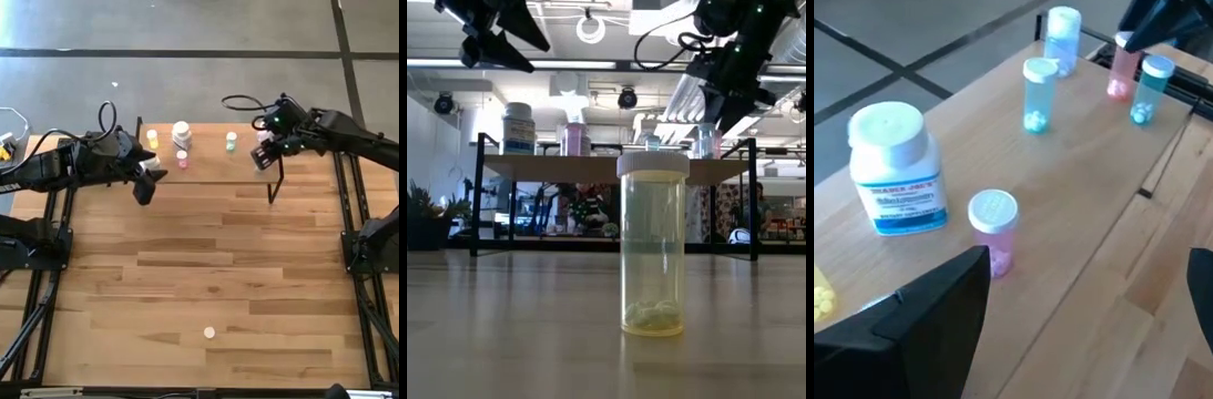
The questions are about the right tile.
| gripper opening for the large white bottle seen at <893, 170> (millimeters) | 50 |
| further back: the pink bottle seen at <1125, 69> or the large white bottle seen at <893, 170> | pink bottle |
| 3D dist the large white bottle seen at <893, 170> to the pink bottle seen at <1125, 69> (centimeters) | 27 |
